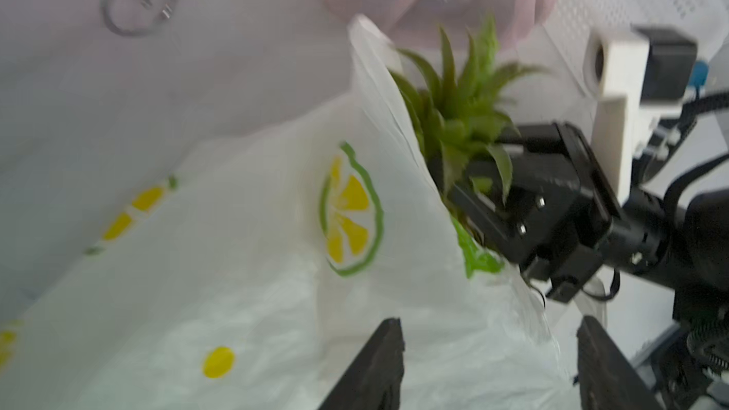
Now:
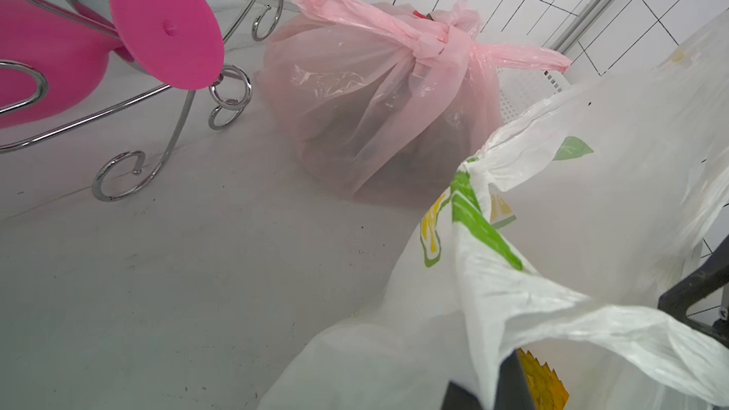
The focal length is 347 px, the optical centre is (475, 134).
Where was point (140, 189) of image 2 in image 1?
[157, 26]
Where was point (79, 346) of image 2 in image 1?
[142, 171]
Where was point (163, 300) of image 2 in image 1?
[206, 135]
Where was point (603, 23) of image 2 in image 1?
out of view
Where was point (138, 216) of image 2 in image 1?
[162, 53]
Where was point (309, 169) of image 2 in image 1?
[331, 5]
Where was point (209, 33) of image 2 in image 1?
out of view
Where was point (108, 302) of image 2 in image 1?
[157, 135]
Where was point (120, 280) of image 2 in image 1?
[162, 115]
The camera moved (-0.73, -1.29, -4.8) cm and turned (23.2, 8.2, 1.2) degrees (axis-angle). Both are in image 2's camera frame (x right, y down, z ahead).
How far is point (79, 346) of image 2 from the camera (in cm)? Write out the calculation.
In image 1: (142, 171)
Lens distortion: small, but non-square pixels can throw off triangulation
Depth ≈ 23.4 cm
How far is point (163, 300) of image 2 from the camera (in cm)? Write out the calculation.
In image 1: (206, 135)
Lens distortion: small, but non-square pixels can throw off triangulation
Depth ≈ 26.8 cm
